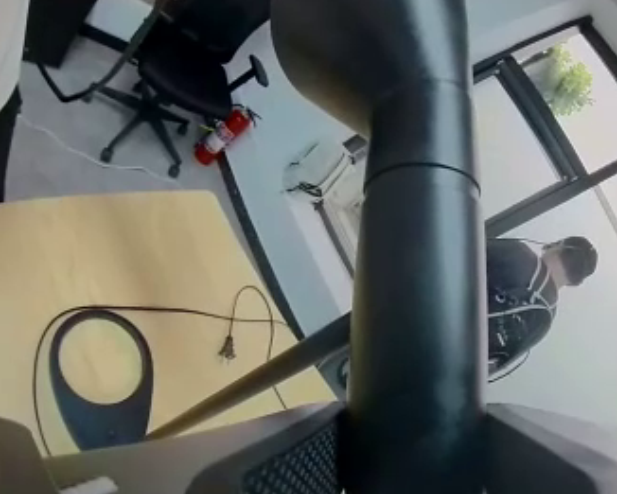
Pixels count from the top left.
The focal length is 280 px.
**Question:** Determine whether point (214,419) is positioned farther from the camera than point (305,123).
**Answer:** no

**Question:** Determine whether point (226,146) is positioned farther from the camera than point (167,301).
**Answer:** yes

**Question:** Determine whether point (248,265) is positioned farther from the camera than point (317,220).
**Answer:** no

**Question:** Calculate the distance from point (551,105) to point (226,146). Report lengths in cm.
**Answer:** 213.1

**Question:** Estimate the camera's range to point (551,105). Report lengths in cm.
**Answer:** 115.4

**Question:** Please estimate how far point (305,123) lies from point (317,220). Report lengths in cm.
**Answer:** 60.0

